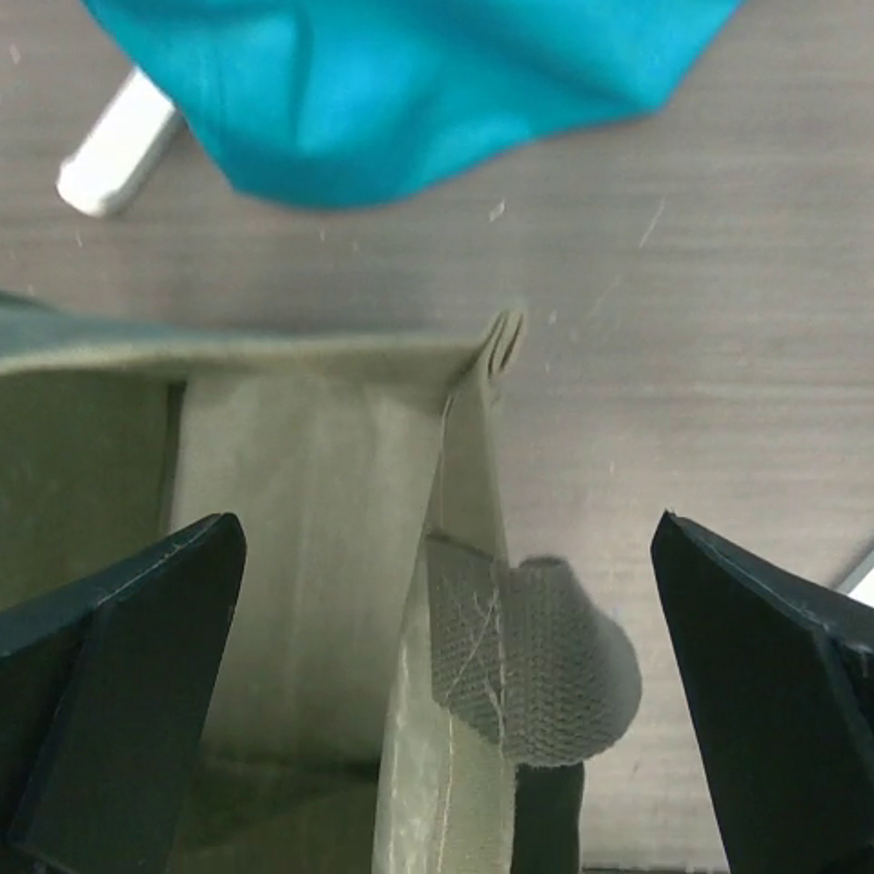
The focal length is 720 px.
**Question:** How far must you still advance to be level with the canvas bag at pixel <55, 437>?
[A] 118 millimetres [B] 54 millimetres [C] 24 millimetres
**Answer:** [A]

**Question:** Estimate how far the canvas bag at pixel <55, 437> sits to the left or right of the gripper tips.
[A] left 172 millimetres [B] right 172 millimetres
**Answer:** [A]

